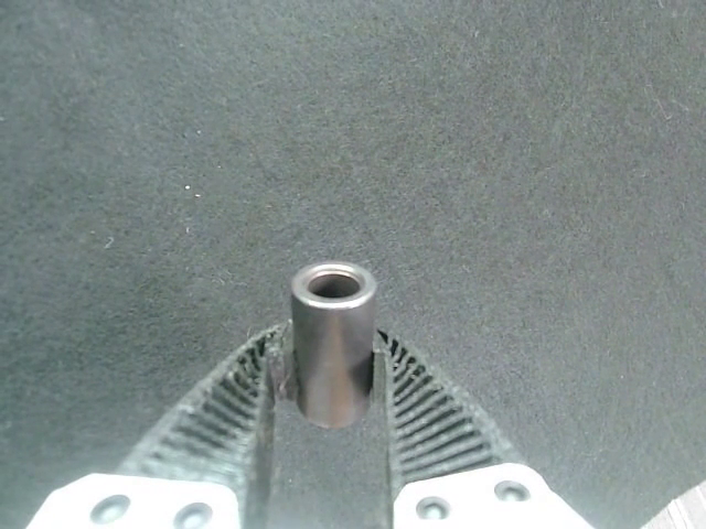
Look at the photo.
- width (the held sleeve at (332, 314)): 1.8 cm
